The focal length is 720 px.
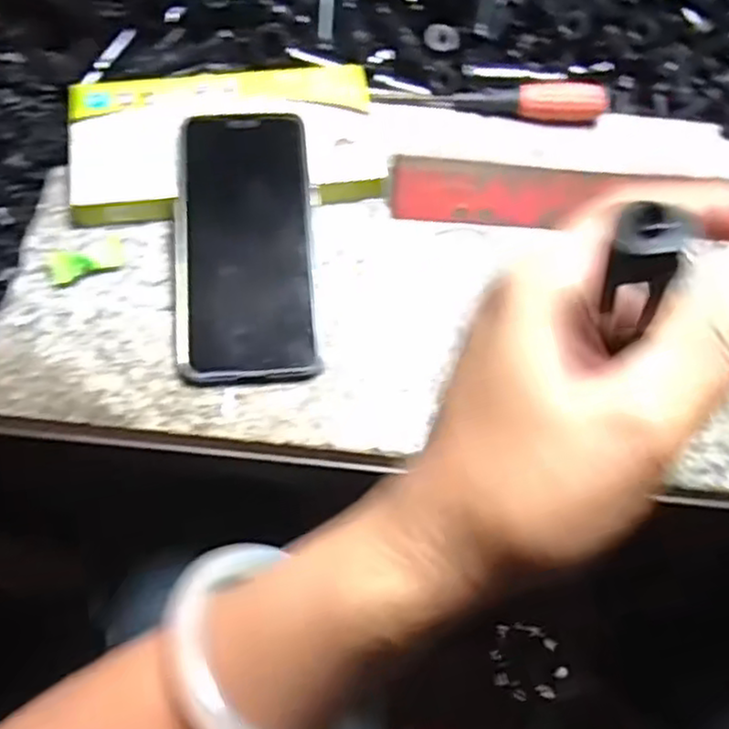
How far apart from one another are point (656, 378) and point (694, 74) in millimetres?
417

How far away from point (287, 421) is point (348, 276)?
94mm

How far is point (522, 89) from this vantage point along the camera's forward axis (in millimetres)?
460

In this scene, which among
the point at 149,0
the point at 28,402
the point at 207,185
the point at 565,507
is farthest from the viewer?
the point at 149,0

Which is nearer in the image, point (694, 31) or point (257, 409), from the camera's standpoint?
point (257, 409)

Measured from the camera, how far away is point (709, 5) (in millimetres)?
491

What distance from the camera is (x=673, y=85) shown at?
19.47 inches

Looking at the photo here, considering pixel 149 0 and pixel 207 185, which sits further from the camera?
pixel 149 0

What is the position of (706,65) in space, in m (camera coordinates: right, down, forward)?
(0.230, -0.201, 0.482)

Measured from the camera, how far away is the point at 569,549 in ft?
0.53

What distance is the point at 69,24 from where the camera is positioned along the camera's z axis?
47.3 cm

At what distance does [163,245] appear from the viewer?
0.41m

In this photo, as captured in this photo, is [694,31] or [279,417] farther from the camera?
[694,31]

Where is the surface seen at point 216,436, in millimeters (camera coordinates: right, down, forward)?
(-75, 36, 363)

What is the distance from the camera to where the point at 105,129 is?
421 mm

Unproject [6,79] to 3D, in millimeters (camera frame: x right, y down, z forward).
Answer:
(-224, -178, 449)

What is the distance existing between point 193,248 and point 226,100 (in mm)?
106

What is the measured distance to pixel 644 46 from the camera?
50.1 centimetres

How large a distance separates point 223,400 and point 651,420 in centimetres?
25.3

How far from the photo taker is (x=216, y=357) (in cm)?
37.0

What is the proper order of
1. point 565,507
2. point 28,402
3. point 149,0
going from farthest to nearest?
point 149,0, point 28,402, point 565,507

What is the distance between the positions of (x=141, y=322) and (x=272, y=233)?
87 mm

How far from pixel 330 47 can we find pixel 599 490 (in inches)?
16.53
